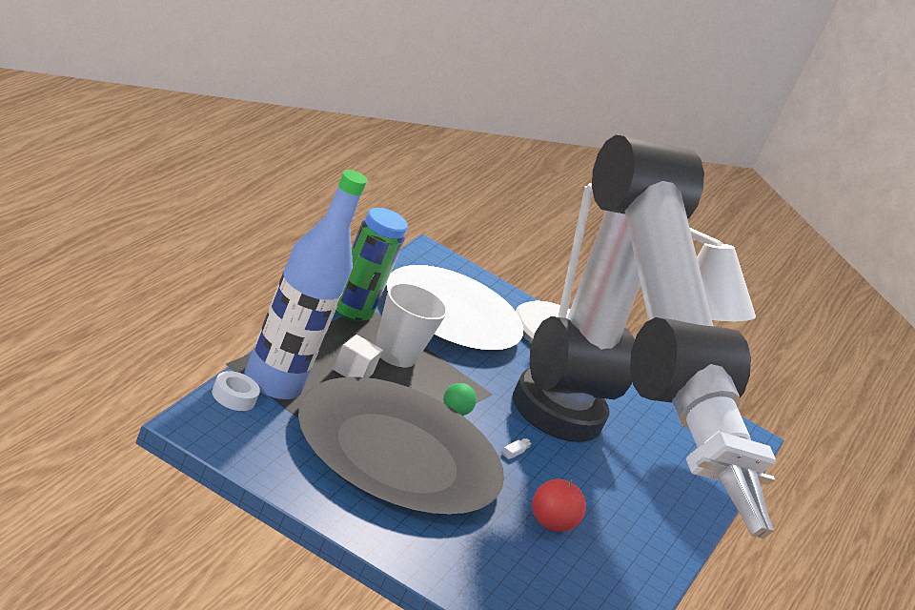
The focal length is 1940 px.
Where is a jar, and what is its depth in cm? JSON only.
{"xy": [372, 262], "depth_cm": 257.8}
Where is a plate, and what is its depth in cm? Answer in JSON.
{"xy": [400, 445], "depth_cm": 240.0}
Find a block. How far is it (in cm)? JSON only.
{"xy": [357, 358], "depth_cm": 247.8}
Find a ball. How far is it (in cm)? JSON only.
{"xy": [460, 398], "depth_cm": 249.2}
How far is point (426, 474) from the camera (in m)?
2.37
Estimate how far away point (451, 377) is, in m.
2.60
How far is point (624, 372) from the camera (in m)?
2.56
